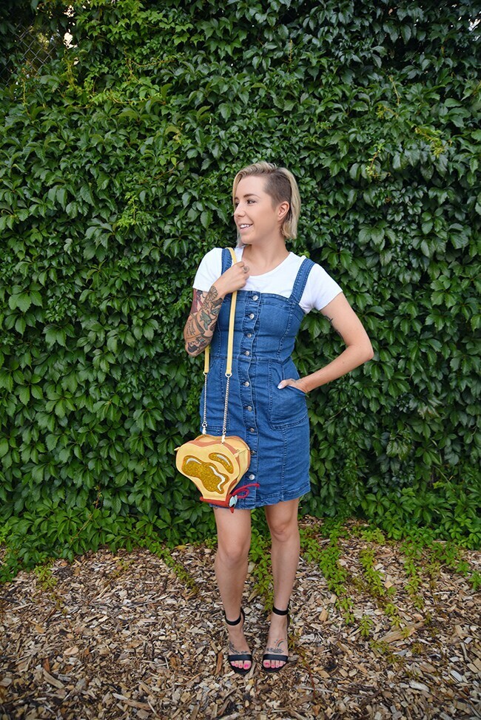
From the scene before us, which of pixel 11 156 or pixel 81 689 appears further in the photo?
pixel 11 156

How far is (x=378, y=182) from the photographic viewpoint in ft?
9.26

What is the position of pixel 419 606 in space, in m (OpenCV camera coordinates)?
(0.93, 1.28, 2.66)

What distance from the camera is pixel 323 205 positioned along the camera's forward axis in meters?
2.84

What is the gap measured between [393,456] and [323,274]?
1.58 metres

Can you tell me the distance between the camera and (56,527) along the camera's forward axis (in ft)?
10.0

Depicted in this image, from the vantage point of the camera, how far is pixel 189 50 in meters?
3.01

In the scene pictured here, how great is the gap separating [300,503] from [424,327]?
135cm

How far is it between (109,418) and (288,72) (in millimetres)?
2219

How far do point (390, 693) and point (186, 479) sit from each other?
1485mm

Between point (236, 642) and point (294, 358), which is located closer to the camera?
point (236, 642)

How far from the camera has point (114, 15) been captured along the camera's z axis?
298 cm

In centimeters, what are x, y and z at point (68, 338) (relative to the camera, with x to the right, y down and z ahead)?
(-100, -13, 300)

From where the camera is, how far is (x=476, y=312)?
2943 millimetres

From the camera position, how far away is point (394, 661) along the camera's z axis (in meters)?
2.35

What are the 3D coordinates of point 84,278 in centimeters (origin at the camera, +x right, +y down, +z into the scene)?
(-87, -46, 288)

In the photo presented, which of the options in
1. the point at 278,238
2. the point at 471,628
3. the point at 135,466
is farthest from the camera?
the point at 135,466

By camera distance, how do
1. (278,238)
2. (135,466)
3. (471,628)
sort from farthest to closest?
(135,466)
(471,628)
(278,238)

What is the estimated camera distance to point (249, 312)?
2025mm

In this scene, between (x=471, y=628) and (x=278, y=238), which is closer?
(x=278, y=238)

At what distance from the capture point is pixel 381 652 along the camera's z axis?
240 cm

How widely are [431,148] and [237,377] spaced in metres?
1.70

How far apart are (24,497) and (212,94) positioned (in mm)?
2616
